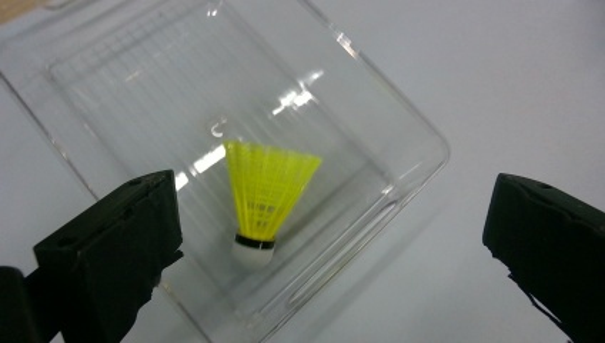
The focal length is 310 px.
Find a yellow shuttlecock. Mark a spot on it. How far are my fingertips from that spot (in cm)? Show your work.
Where the fingertips would meet: pixel (329, 192), depth ≈ 11.4 cm
Yellow shuttlecock: pixel (271, 172), depth ≈ 21.4 cm
Ahead = object depth − fingertip depth = 21.4 − 11.4 = 10.0 cm
Right of the fingertips ≈ -3.1 cm
Down from the fingertips ≈ -0.7 cm
Straight-line distance = √(ahead² + right² + down²) = √(10.0² + (-3.1)² + (-0.7)²) = 10.5 cm
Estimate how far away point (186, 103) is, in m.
0.242
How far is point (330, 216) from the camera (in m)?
0.230
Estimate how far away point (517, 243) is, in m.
0.077
